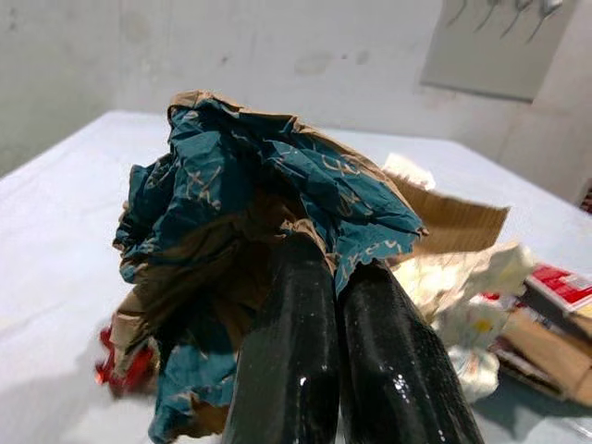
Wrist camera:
Of point (437, 274) and point (30, 200), the one in front from the camera's view is point (437, 274).
distance from point (131, 409) to point (265, 302) is roughly 15.1cm
Point (265, 302) lies at roughly 7.2cm from the camera.
Measured point to point, point (503, 115) and point (437, 274) are 86.6cm apart.
